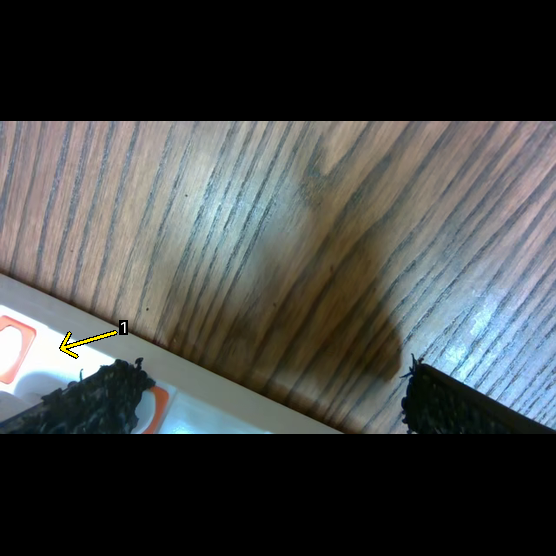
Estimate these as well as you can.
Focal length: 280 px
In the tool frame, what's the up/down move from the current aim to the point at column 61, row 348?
up 0.5 centimeters
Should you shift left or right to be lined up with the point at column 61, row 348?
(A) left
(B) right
(A)
